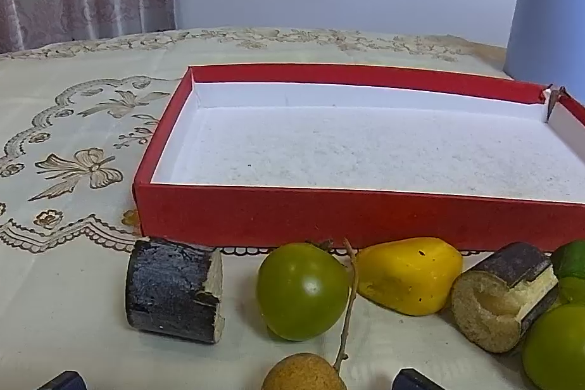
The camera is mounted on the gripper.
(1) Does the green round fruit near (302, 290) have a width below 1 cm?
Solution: No
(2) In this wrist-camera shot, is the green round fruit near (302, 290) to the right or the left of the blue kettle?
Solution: Left
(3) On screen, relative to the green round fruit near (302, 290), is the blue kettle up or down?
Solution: Up
